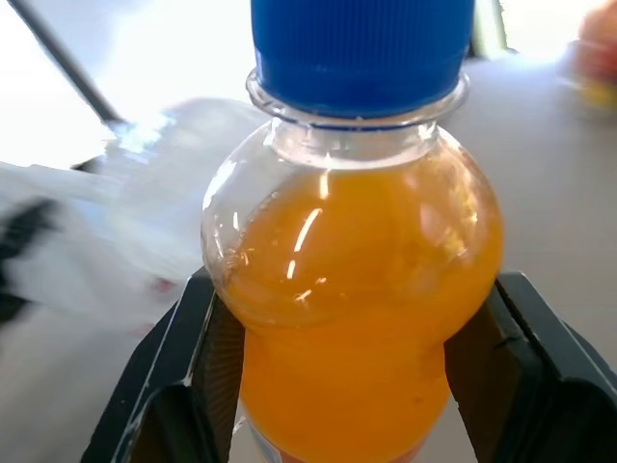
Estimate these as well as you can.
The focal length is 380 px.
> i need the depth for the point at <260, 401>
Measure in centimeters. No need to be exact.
Approx. 8 centimeters
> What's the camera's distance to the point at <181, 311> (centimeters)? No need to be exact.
Approx. 7 centimeters
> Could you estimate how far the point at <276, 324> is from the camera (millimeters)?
Approx. 66 millimeters
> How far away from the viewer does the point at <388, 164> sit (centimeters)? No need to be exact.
Approx. 6 centimeters
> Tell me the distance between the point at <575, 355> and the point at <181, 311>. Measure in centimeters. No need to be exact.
Approx. 7 centimeters
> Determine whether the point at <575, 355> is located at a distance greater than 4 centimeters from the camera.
Yep
